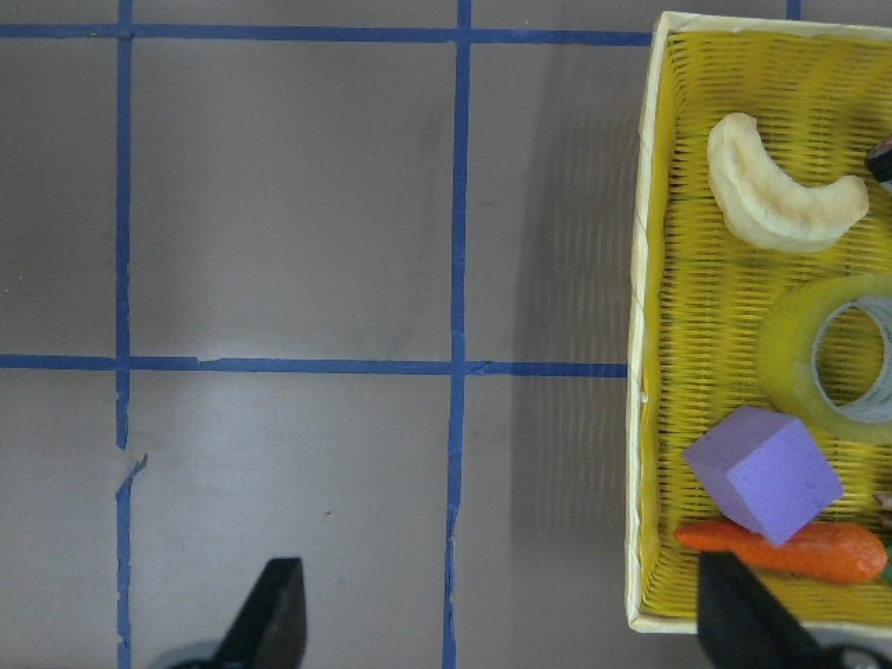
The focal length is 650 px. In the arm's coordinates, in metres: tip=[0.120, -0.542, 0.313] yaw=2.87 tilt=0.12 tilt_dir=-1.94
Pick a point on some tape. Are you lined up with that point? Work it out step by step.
Tape: pixel (800, 317)
Where the gripper would land: (465, 421)
Error right in the image: about 0.219 m
Error up in the image: about 0.069 m
Image right, in the arm's axes = (cos(yaw), sin(yaw)) = (cos(2.87), sin(2.87)) = (-0.963, 0.268)
Image up, in the arm's axes = (-sin(yaw), cos(yaw)) = (-0.268, -0.963)
Move = error right * image right + error up * image up = 0.219 * (-0.963, 0.268) + 0.069 * (-0.268, -0.963) = (-0.229, -0.008) m
Goal = tip + move = (0.120, -0.542) + (-0.229, -0.008) = (-0.109, -0.550) m
Length of the move = sqrt((-0.229)^2 + (-0.008)^2) = 0.229 m
Lined up (within 0.02 m)? 0.229 >= 0.02, so no
